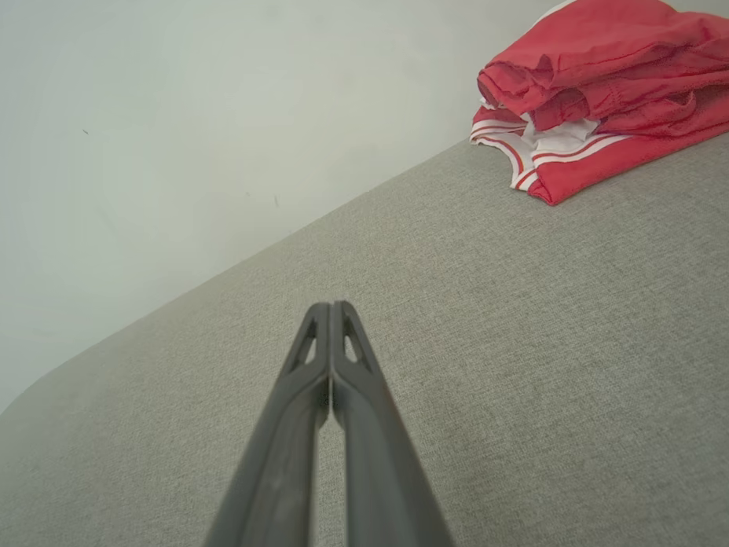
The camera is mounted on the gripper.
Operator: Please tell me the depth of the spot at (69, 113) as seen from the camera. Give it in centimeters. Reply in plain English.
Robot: From the lens, the spot at (69, 113) is about 56.3 cm away.
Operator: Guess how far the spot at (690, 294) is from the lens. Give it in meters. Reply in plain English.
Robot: The camera sees the spot at (690, 294) at a depth of 0.185 m.
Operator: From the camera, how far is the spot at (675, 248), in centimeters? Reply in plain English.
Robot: The spot at (675, 248) sits 20.8 cm from the camera.
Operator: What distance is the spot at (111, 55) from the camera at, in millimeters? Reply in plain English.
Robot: Measured from the camera, the spot at (111, 55) is 534 mm away.
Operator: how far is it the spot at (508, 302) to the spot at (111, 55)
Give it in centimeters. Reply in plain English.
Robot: The real-world distance between the spot at (508, 302) and the spot at (111, 55) is approximately 62.8 cm.
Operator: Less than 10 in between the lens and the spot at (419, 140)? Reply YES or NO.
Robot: NO
